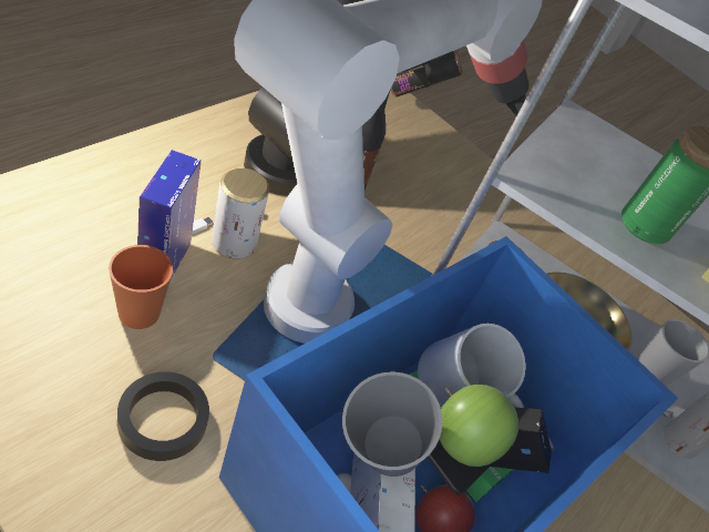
At what distance from the camera does the spot at pixel (215,157) appear? Roughly is fine.
Answer: 112 centimeters.
From this vantage point, how far off is the mug at (479,362)? Roughly is fine.
Answer: 83 centimeters.
Is the spot at pixel (684,397) nearer than 40 centimeters to the camera or not? Return a boolean.
Answer: False
At what distance from the camera does the spot at pixel (310,502) appear? Roughly is fine.
Answer: 61 centimeters.
